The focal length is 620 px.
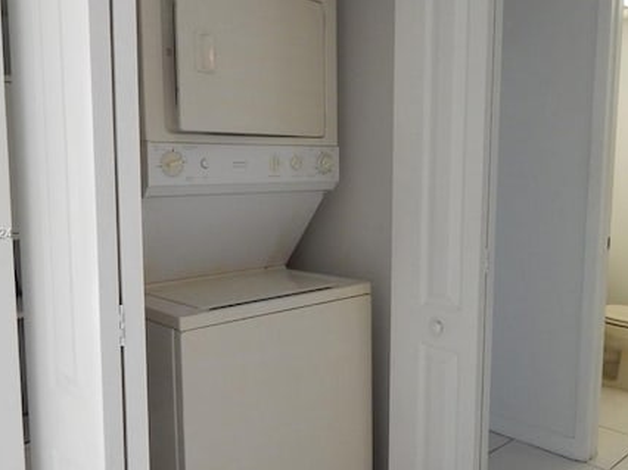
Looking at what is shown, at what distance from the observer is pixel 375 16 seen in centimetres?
211

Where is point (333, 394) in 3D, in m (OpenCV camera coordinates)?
(0.06, 0.51, 2.00)

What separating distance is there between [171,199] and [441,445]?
1125 mm

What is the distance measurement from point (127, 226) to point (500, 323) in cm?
243

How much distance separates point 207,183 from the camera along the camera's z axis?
182 centimetres

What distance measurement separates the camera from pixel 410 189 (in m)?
1.94

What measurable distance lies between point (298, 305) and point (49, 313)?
0.80 metres

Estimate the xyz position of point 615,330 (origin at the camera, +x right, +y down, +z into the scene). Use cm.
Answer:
(174, 55, 366)

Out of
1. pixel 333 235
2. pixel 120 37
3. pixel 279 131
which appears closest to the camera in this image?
pixel 120 37

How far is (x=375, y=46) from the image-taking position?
2121mm

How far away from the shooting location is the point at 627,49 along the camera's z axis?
4129 millimetres

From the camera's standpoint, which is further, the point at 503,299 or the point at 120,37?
the point at 503,299

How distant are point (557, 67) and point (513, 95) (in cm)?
23

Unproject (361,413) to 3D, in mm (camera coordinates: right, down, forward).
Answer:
(160, 601, 2100)

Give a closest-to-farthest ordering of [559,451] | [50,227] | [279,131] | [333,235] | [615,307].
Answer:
1. [50,227]
2. [279,131]
3. [333,235]
4. [559,451]
5. [615,307]

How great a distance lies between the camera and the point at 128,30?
101 centimetres

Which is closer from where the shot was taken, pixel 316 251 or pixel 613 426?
pixel 316 251

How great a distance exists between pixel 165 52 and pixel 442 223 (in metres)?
0.94

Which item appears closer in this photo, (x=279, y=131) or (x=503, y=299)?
(x=279, y=131)

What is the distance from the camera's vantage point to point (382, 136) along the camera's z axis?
2129 millimetres

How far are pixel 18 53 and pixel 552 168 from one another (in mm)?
2319

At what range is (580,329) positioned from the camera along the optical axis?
2.80 meters

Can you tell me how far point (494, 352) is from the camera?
3121mm
